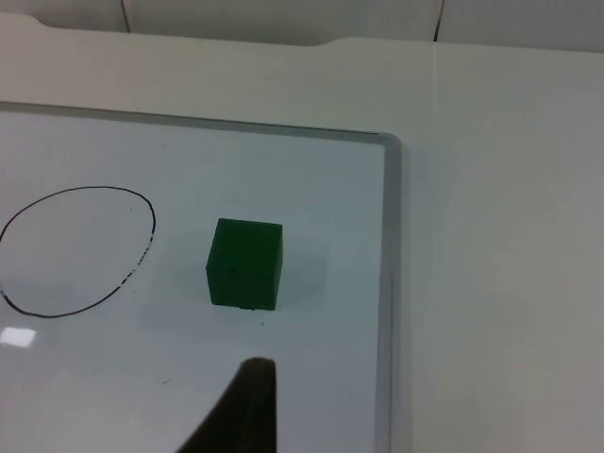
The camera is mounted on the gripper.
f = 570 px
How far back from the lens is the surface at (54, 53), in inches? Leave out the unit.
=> 26.9
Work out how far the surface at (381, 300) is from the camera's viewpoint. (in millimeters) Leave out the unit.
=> 452
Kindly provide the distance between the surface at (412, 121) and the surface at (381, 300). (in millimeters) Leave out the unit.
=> 237
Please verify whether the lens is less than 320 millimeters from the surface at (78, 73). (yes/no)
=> No.
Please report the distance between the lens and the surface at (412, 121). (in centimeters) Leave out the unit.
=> 60.4
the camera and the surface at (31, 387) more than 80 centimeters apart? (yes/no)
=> No.
